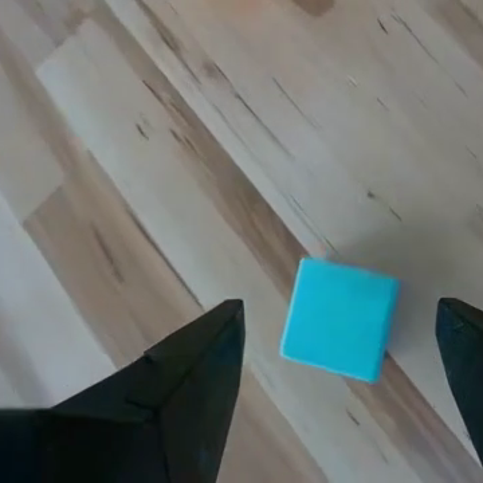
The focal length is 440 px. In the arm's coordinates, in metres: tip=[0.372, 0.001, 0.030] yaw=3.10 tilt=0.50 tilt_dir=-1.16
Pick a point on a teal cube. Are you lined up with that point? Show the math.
Teal cube: at (340, 319)
Spot straight below the gripper: (356, 317)
Gap right in the picture ≈ -0.005 m
Gap up in the picture ≈ -0.001 m
Picture right, in the arm's axes = (cos(yaw), sin(yaw)) = (cos(3.10), sin(3.10)) = (-0.999, 0.042)
Picture up, in the arm's axes = (-sin(yaw), cos(yaw)) = (-0.042, -0.999)
Move = gap right × picture right + gap up × picture up = -0.005 × (-0.999, 0.042) + (-0.001) × (-0.042, -0.999) = (0.005, 0.001) m
Goal = tip + move = (0.372, 0.001) + (0.005, 0.001) = (0.377, 0.002) m
Distance to move = √(0.005² + 0.001²) = 0.005 m
Lined up (within 0.02 m)? 0.005 < 0.02, so yes
